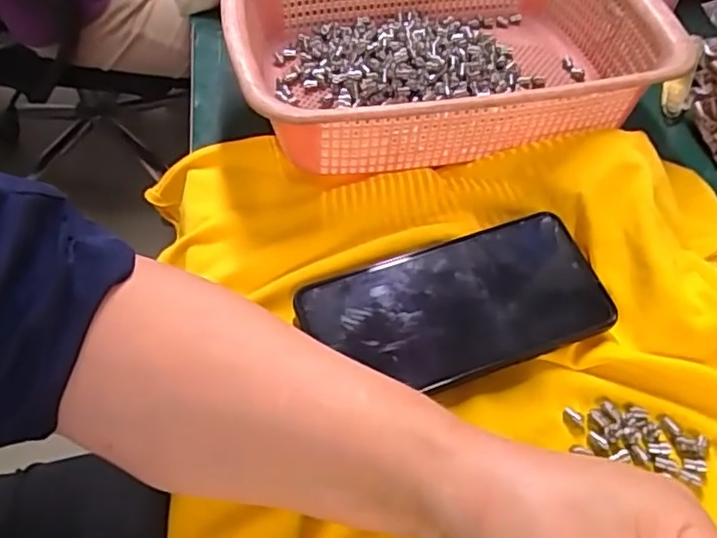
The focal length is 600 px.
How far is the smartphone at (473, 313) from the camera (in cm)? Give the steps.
Opposite edges: (304, 333), (577, 244)
Actual span parallel to the image plane: about 15.5 cm
Apparent span = sqrt((577 - 304)^2 + (333 - 244)^2) = 287 px
Depth = focal length * actual span / apparent span = 600 * 15.5 / 287 = 32.4 cm
